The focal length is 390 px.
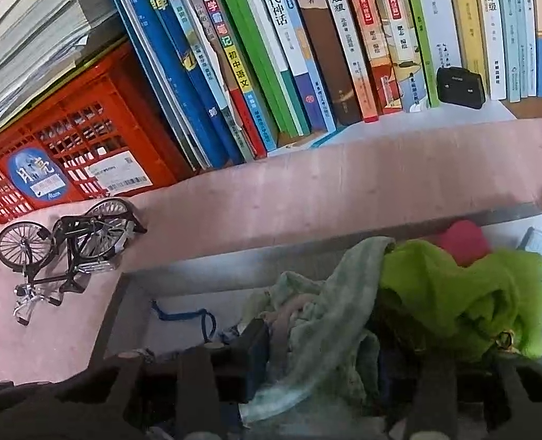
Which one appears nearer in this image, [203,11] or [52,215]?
[203,11]

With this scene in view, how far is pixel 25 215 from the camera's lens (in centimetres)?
45.1

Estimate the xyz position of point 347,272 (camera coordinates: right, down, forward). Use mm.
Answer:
(25, 17, 126)

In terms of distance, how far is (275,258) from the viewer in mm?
220

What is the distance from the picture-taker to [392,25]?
0.875 ft

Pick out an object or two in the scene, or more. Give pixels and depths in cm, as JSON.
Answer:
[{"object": "bright green cloth", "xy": [468, 290], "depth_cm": 11.0}, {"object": "pale green cloth", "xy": [331, 311], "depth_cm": 11.9}]

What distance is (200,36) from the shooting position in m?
0.270

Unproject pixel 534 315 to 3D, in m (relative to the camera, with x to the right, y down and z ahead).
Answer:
(0.089, 0.032, 0.108)

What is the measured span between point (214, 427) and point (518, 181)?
0.241 meters

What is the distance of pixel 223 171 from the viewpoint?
0.334 meters

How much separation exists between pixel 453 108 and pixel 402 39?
0.251 ft

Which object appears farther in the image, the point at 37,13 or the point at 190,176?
the point at 190,176

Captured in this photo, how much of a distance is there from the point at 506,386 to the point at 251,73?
0.949 ft

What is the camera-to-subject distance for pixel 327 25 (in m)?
0.272

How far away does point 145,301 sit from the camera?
25.4cm

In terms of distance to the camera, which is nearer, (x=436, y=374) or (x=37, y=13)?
(x=436, y=374)

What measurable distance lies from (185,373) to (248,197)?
23.3 cm

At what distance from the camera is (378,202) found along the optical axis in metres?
0.255
